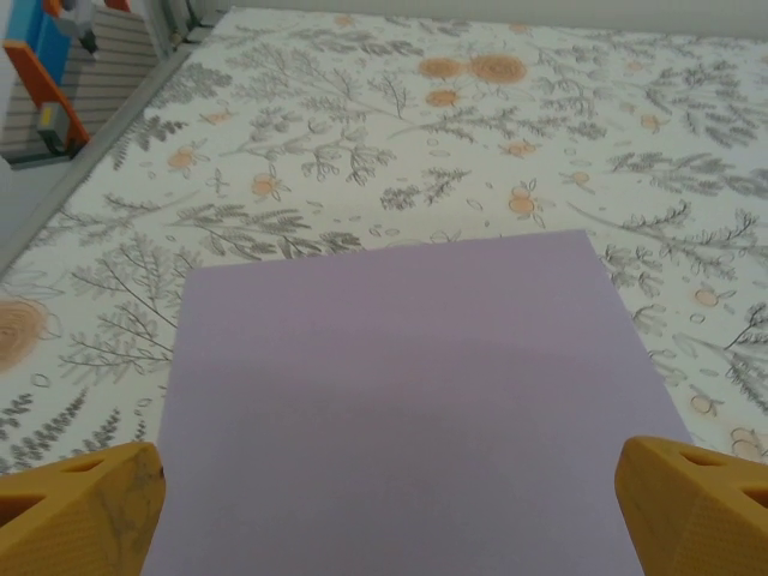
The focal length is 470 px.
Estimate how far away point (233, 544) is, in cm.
15.5
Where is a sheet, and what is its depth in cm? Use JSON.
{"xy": [310, 135], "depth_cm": 29.0}
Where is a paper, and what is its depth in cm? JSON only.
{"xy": [420, 411], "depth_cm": 18.2}
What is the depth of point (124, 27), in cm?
39.0
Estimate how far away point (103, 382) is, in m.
0.192
